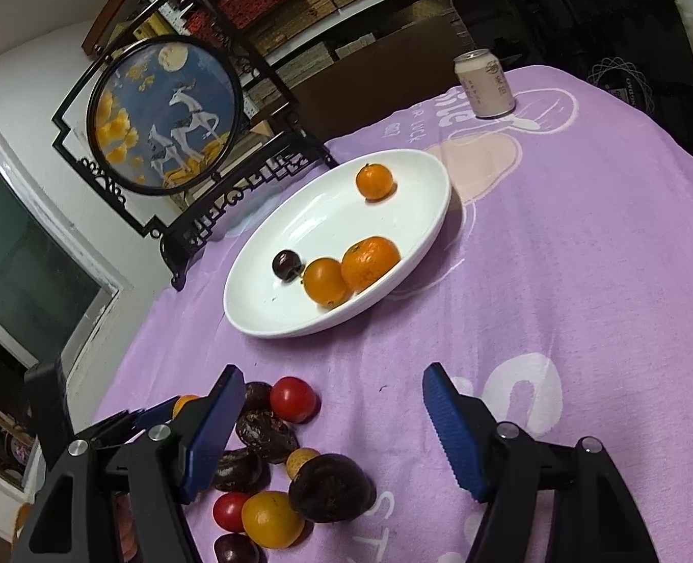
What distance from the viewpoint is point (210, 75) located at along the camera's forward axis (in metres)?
0.41

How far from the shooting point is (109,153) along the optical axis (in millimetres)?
424

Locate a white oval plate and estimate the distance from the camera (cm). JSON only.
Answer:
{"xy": [289, 313], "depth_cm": 28.2}

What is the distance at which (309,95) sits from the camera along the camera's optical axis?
41.78 inches

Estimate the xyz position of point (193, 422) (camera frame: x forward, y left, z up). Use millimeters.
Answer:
(76, 44, -41)

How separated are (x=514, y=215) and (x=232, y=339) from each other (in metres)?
0.29

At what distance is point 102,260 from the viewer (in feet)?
3.71

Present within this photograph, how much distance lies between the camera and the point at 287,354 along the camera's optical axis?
25.6cm

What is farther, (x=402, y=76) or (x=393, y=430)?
(x=402, y=76)

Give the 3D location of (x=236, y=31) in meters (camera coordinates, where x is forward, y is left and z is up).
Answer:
(0.373, 0.178, 0.418)

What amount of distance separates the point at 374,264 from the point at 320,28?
1.12m

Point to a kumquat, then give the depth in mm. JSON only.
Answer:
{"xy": [270, 517], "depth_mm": 128}

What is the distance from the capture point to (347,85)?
1004mm

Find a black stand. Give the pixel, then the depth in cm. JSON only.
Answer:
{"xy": [166, 118], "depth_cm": 43.3}

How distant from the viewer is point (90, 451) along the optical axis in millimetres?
58

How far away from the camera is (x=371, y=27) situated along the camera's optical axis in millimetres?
878

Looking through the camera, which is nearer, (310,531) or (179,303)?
(310,531)

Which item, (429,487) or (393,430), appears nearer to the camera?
(429,487)

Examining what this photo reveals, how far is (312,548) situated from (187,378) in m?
0.25

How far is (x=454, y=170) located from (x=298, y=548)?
1.160 feet

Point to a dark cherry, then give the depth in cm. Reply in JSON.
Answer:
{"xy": [286, 265], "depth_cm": 30.7}
